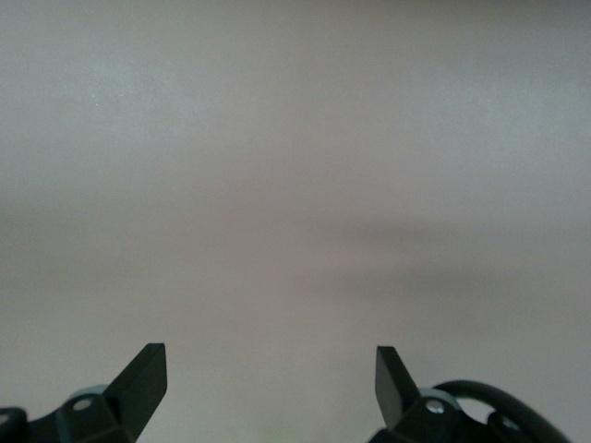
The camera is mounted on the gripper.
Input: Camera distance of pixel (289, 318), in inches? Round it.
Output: 24 in
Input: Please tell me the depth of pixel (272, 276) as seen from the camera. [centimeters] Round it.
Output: 58 cm
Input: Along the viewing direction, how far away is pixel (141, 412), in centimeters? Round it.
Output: 13 cm
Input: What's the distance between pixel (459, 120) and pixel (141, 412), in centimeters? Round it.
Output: 56 cm
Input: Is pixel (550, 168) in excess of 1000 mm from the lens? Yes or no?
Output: No
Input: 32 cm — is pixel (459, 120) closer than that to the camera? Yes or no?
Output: No
